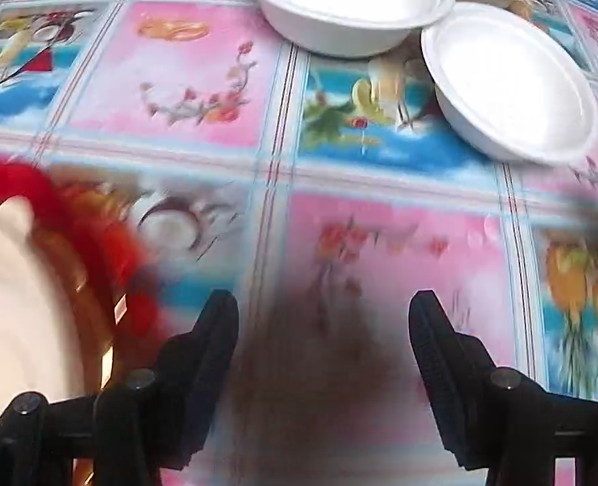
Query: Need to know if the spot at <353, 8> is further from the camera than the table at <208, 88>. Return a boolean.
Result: True
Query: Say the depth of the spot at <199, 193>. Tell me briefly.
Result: Maybe 21.1 cm.
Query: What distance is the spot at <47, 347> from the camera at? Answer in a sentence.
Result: It's roughly 12.9 cm from the lens.
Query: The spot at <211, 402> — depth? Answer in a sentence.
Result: I'd say 8.3 cm.
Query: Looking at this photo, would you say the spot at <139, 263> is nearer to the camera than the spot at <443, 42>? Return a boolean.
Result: True
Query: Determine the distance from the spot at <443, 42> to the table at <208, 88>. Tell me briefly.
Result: 15.3 cm or so.
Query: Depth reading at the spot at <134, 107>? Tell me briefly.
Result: About 22.8 cm from the camera.
